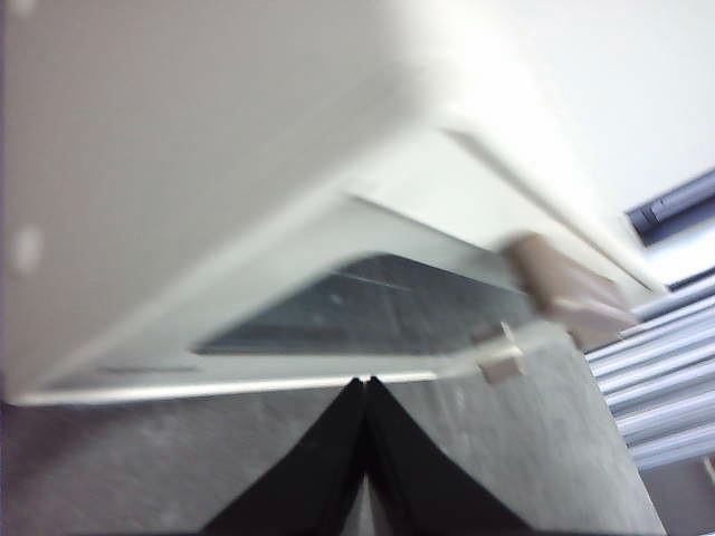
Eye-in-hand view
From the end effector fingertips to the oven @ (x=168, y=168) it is 3 in.
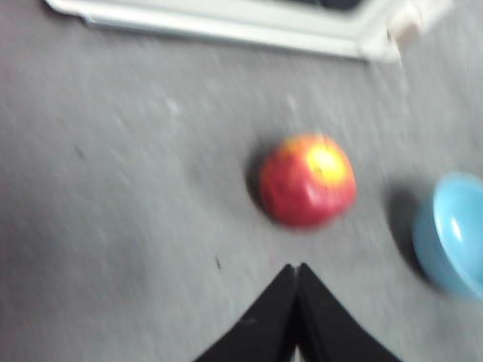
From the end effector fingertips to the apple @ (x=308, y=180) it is 8 in.
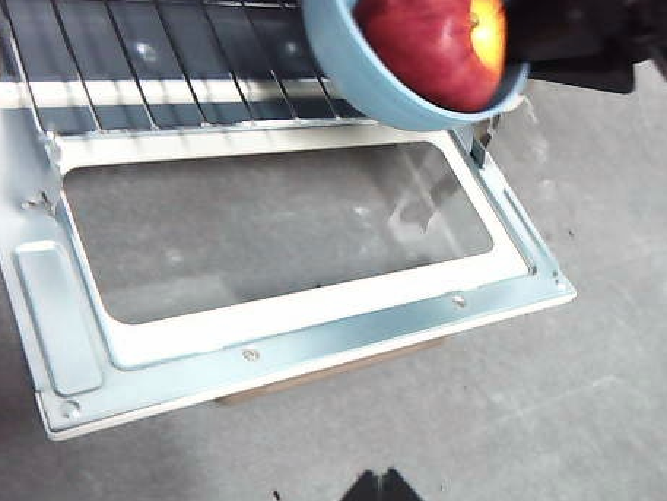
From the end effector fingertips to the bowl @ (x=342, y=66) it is 10 in.
